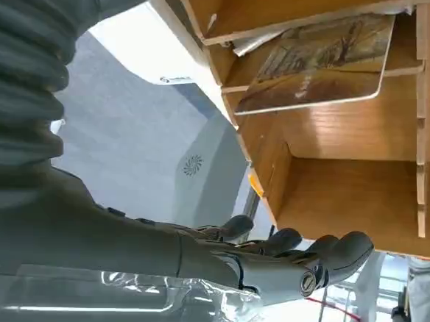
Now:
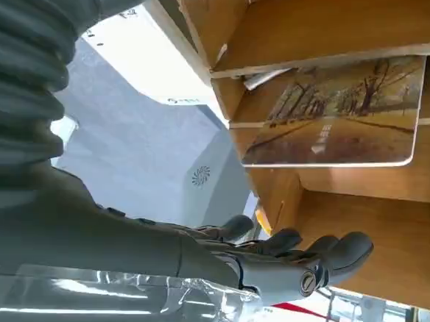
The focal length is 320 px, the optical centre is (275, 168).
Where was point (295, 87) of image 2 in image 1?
[280, 49]
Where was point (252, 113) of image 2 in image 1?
[241, 78]
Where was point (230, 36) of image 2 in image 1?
[219, 6]
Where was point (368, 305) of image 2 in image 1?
[362, 289]
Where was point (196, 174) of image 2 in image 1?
[187, 164]
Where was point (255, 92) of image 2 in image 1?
[243, 59]
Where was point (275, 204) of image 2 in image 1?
[266, 167]
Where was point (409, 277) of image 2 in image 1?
[390, 228]
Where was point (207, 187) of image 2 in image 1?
[199, 176]
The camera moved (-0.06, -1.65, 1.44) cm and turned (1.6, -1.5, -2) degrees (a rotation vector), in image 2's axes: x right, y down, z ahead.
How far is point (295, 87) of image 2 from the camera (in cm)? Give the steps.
Match in image 1: (280, 49)
Lens distortion: small
With the camera's turn undone = (280, 49) rotated by (-1.6, 1.5, 2) degrees = (292, 59)
Disparity in y = 59 - 87 = -28 px
Pixels from centre = 59 - 168 = -109 px
Depth = (focal length * move down - pixels from centre * move ahead) / disparity = (320 * (-1.65) - (-109) * 1.44) / (-28) = (-528 - (-156.96)) / (-28) = -371.04 / (-28) = 13.3 cm
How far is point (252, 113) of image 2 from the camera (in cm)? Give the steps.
Match in image 1: (241, 78)
Lens distortion: small
With the camera's turn undone = (241, 78) rotated by (-1.6, 1.5, 2) degrees = (253, 87)
Disparity in y = 87 - 113 = -26 px
Pixels from centre = 87 - 168 = -81 px
Depth = (focal length * move down - pixels from centre * move ahead) / disparity = (320 * (-1.65) - (-81) * 1.44) / (-26) = (-528 - (-116.64)) / (-26) = -411.36 / (-26) = 15.8 cm
